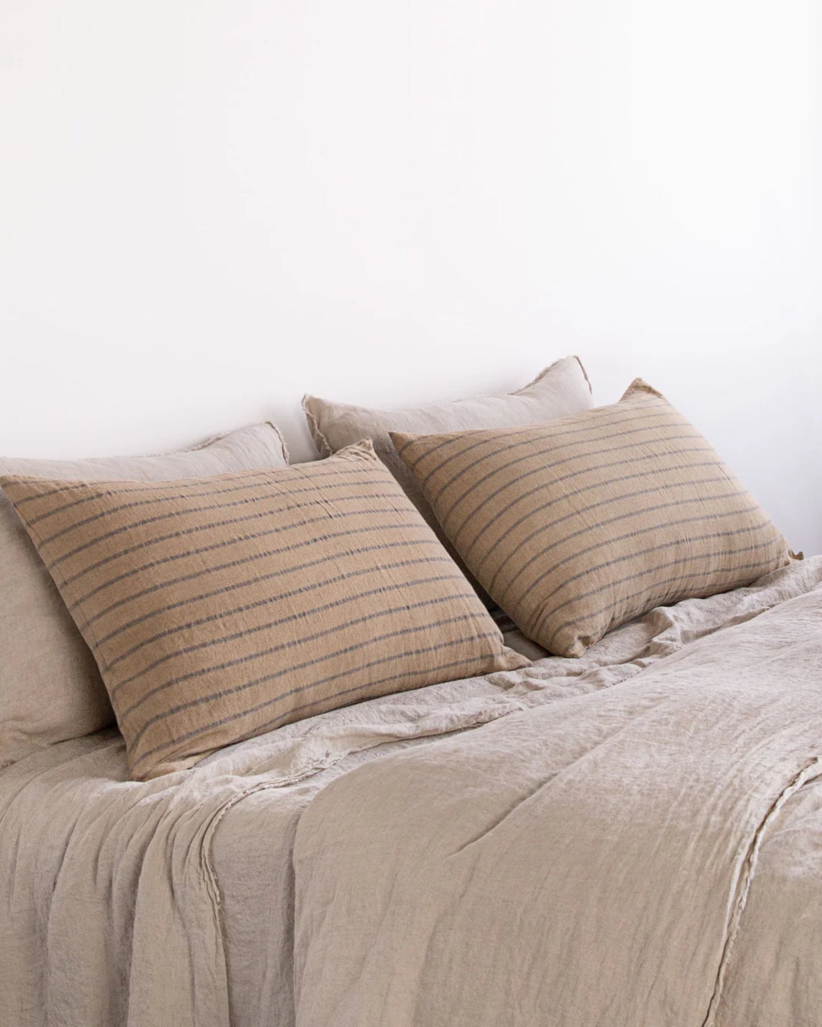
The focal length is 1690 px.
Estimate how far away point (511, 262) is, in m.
3.616
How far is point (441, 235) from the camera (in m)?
3.451
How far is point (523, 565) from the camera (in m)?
2.837
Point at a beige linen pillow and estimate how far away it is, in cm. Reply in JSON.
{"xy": [595, 514], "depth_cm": 287.0}
